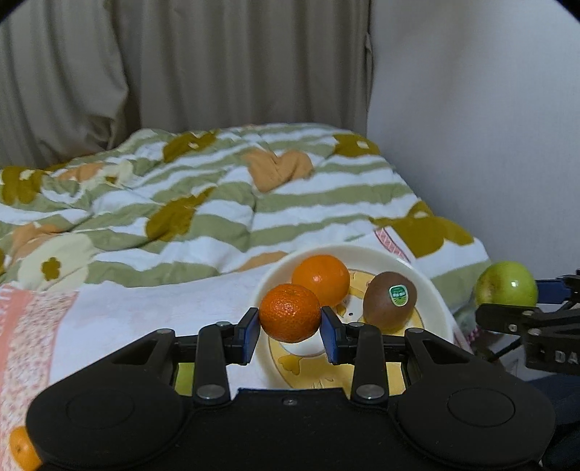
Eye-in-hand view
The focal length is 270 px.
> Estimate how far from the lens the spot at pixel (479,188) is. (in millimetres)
650
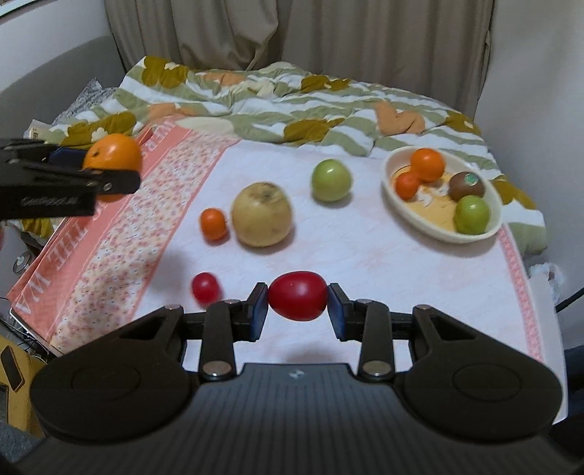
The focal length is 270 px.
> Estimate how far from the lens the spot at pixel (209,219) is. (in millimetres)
299
